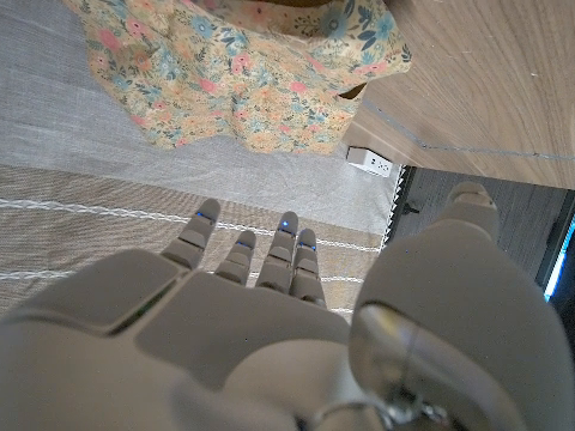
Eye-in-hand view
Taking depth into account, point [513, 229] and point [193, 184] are 176.0 centimeters apart.
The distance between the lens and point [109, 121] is 48.5 centimeters.
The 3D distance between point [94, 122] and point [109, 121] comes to 2.1 centimeters.
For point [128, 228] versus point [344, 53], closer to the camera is point [344, 53].
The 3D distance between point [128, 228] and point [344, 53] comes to 49.5 centimeters.
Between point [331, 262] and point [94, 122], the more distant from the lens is point [331, 262].
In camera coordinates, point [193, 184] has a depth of 57.8 centimeters.
